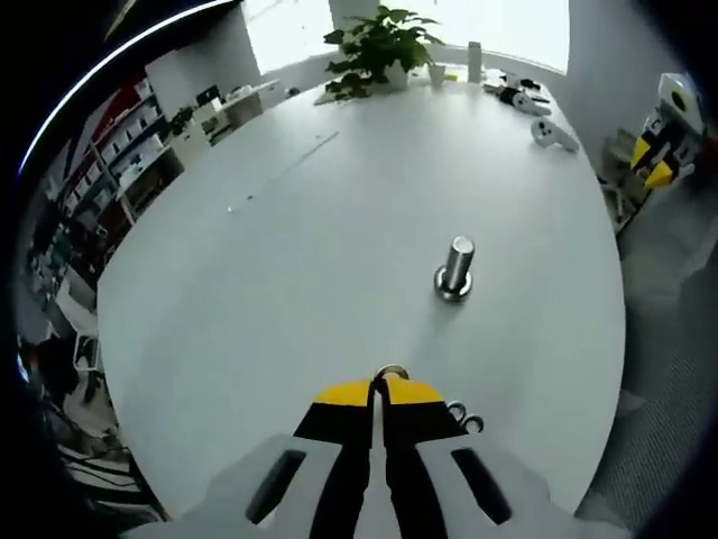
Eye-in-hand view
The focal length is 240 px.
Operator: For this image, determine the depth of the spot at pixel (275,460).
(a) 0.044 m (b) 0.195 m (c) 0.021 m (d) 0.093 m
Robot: a
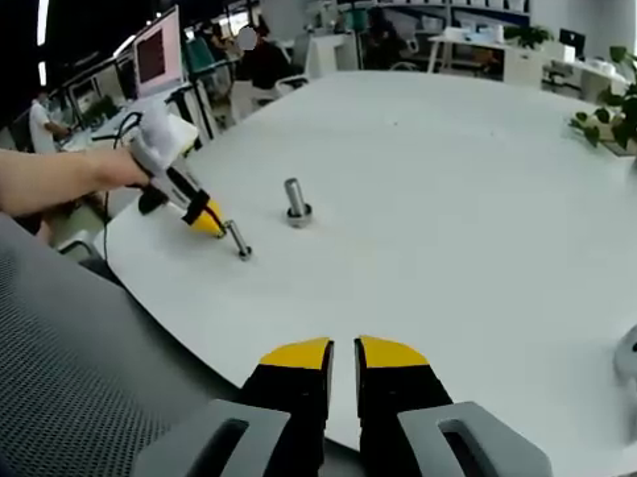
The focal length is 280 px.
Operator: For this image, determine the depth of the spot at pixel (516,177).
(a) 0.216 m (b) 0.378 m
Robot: b
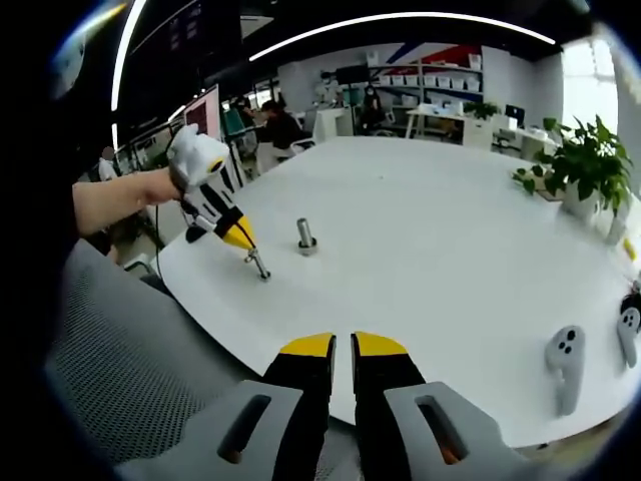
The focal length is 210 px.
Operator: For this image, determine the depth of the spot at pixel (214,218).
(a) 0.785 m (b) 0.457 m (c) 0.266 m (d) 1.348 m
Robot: c
